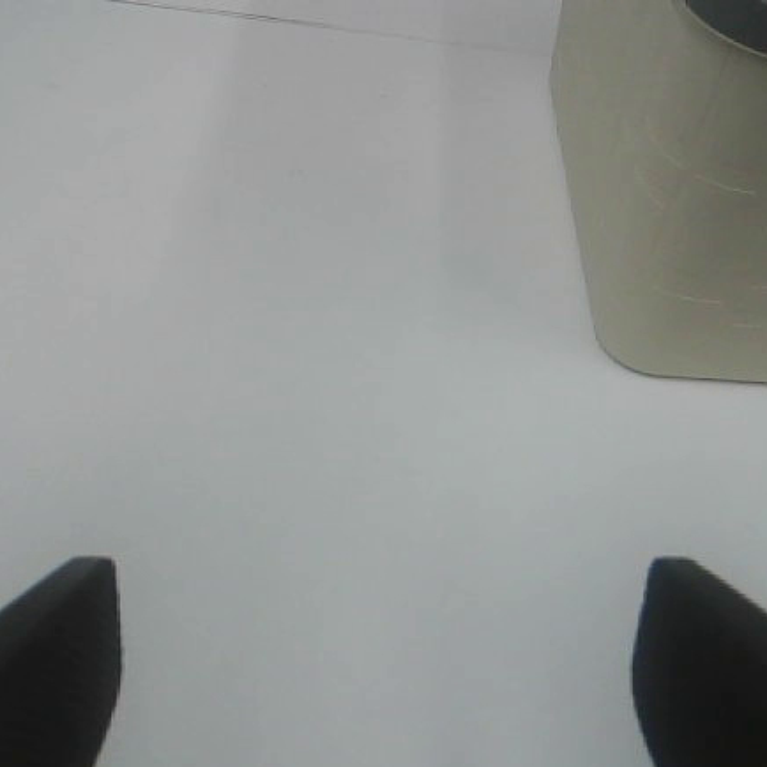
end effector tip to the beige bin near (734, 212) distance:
11.6 inches
